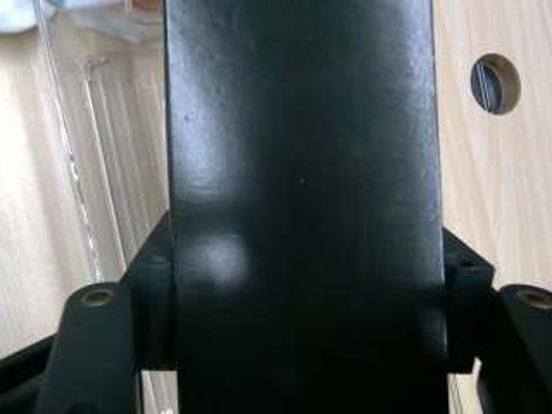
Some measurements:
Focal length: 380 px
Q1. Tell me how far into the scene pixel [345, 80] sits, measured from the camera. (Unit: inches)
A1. around 2.8 in

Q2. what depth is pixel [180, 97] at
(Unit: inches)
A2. around 2.8 in

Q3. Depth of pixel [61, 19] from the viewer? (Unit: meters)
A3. around 0.215 m

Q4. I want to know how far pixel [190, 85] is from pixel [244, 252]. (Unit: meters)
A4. around 0.033 m

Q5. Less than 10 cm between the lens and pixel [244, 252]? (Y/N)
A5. Y

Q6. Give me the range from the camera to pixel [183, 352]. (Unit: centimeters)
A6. around 7.0 cm

